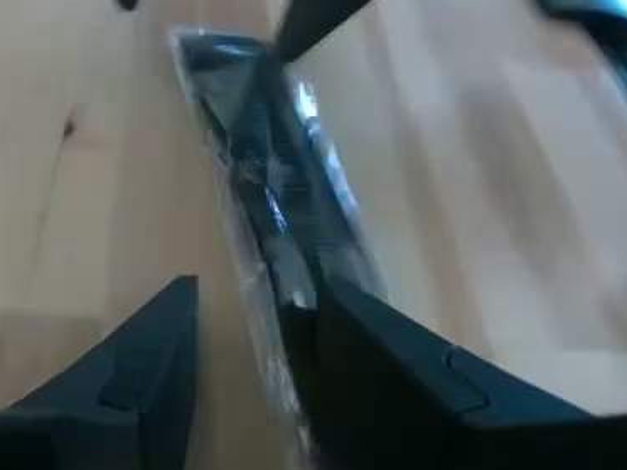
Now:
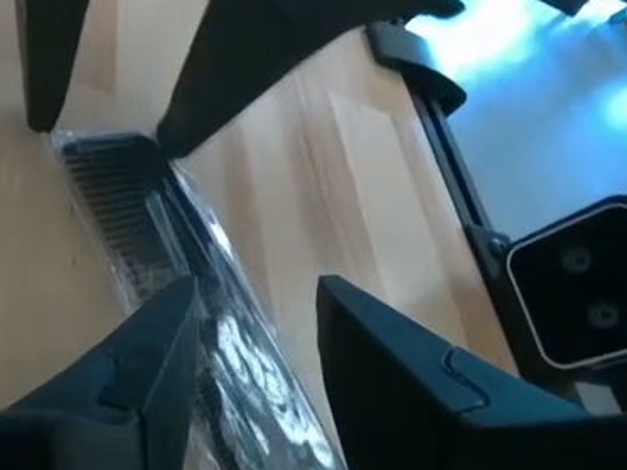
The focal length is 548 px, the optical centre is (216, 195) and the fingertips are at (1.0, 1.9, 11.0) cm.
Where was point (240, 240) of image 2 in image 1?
[426, 230]
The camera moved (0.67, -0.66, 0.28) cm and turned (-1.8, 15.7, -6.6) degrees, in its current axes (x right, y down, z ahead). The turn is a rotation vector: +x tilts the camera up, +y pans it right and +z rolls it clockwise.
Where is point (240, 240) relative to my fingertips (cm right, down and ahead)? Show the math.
In image 1: (426, 230)
Lens distortion: small
Corrected for the turn = (426, 230) rotated by (1.8, -15.7, 6.6) degrees = (263, 225)
Disparity in x = 263 - 240 = 23 px
Pixels from centre = 263 - 216 = 47 px
Depth = (focal length · move right - pixels from centre · move ahead) / disparity = (548 · 0.67 - 47 · 0.28) / 23 = (367.16 - 13.16) / 23 = 354 / 23 = 15.4 cm
Right of the camera = (x - centre x) · depth / focal length = (240 - 216) · 15.4 / 548 = 0.7 cm
Down from the camera = (y - centre y) · depth / focal length = (240 - 195) · 15.4 / 548 = 1.3 cm
From the fingertips = (right, down, depth) - fingertips = (0.7, 1.3, 15.4) - (1.0, 1.9, 11.0) = (-0.3, -0.6, 4.4) cm
Would the fingertips close on that exact spot? no
